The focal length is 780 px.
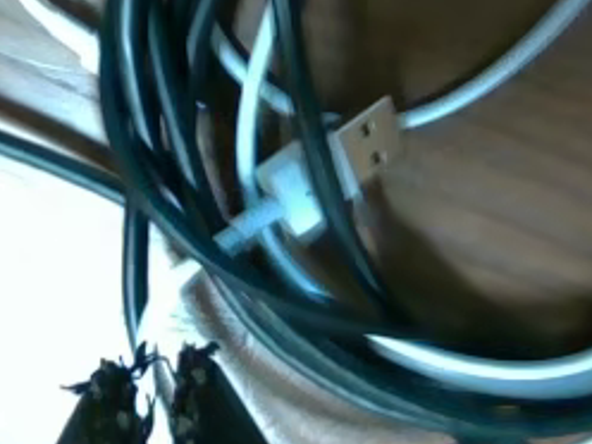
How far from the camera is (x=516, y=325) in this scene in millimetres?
153

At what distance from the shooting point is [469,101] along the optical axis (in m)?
0.139

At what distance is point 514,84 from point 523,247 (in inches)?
1.14

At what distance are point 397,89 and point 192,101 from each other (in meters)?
0.035

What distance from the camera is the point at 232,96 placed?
139 millimetres

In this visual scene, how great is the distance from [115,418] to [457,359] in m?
0.075

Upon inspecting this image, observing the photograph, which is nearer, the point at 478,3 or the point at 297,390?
the point at 478,3

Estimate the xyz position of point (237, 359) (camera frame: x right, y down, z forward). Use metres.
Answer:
(-0.012, 0.027, 0.155)

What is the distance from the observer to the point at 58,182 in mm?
144

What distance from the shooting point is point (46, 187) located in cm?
14.4

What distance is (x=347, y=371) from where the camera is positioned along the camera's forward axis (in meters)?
0.145

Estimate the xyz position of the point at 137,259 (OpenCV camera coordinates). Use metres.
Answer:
(-0.031, 0.007, 0.147)

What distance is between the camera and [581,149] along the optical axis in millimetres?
143

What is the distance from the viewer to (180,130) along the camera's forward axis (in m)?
0.134

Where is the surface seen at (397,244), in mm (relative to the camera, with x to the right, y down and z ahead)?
(17, 4, 148)

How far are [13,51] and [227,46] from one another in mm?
40

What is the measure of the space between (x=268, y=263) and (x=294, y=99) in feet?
0.098

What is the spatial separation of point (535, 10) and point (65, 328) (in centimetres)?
10.4

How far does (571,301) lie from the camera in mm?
151
